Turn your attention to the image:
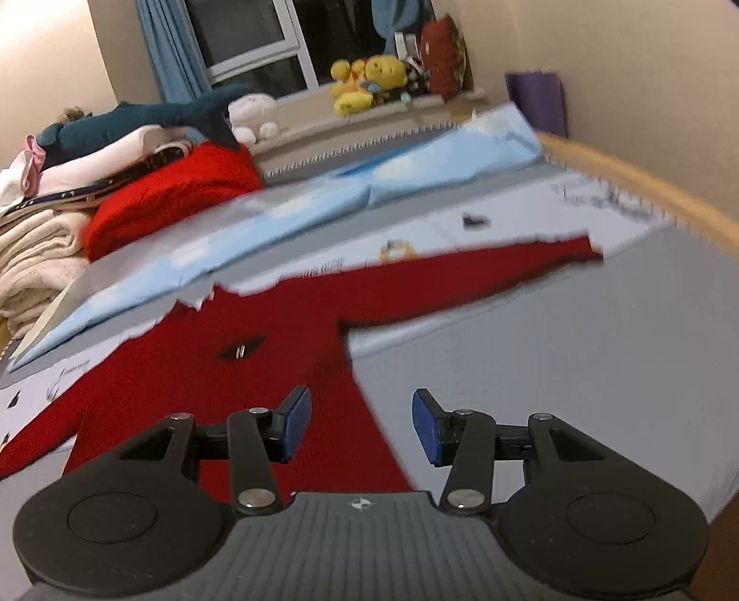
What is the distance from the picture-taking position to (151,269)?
2.795 feet

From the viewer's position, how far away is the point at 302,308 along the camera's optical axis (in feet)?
1.74

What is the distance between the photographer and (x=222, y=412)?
0.41m

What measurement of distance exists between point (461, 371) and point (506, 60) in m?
1.45

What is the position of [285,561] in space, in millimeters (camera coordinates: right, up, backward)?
(-12, -38, -40)

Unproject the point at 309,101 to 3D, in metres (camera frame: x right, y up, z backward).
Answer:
(-0.347, 1.175, -1.844)

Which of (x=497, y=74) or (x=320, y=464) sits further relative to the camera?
(x=497, y=74)

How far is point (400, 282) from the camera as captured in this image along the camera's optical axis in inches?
20.99

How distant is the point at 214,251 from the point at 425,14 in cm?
181.4

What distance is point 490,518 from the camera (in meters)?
0.05

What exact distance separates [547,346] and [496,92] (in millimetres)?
1363

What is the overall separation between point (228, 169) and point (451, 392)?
0.86 m

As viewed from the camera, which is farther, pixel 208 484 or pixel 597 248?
pixel 597 248

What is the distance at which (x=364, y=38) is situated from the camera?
1762 mm

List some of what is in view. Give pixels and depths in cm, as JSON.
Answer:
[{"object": "wooden bed rail", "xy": [651, 184], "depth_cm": 54.9}]

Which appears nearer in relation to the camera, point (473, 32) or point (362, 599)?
point (362, 599)

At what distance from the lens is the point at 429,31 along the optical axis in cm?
122.0

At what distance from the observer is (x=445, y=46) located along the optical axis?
118.4 cm
